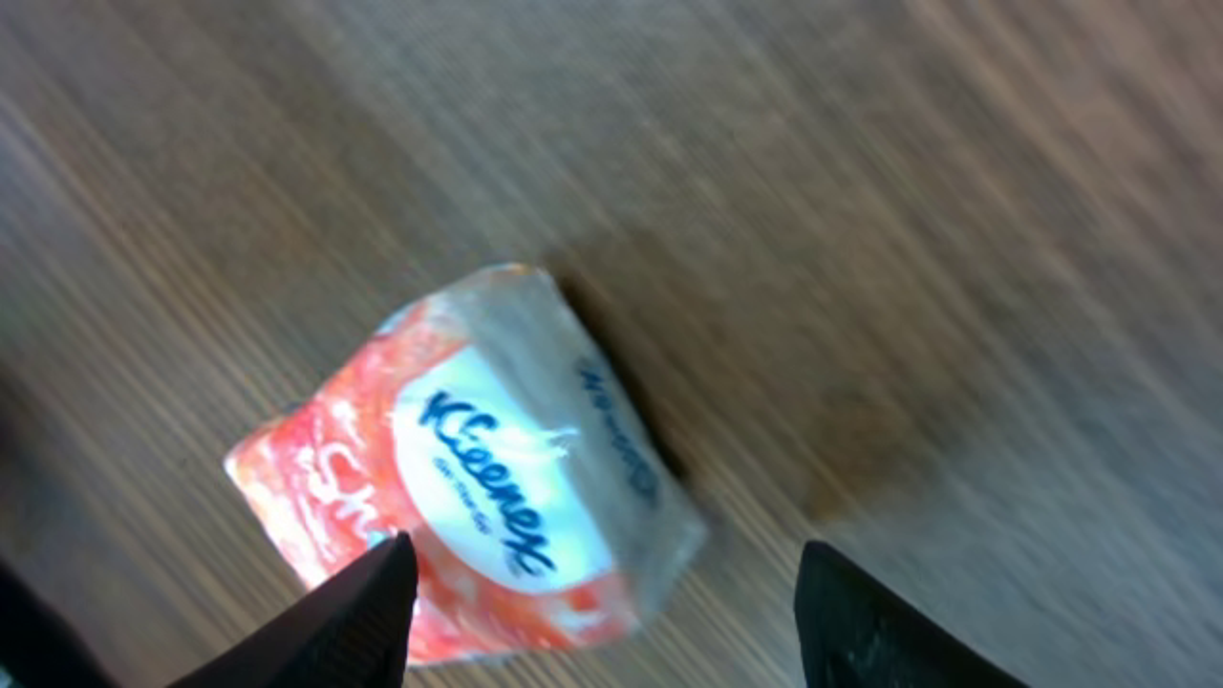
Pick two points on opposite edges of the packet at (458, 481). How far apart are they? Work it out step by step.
True size ~ 5.3 cm
Edges: (367, 342), (567, 646)
Size in the image = sqrt((567 - 367)**2 + (646 - 342)**2) = 364 px
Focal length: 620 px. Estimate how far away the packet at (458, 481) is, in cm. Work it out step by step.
Distance = focal length * true size / size in the image = 620 * 5.3 / 364 = 9.0 cm
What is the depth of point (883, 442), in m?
0.092
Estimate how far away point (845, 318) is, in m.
0.088
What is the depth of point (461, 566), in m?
0.092
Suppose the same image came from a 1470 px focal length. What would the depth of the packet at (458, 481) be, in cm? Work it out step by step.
Distance = focal length * true size / size in the image = 1470 * 5.3 / 364 = 21.4 cm
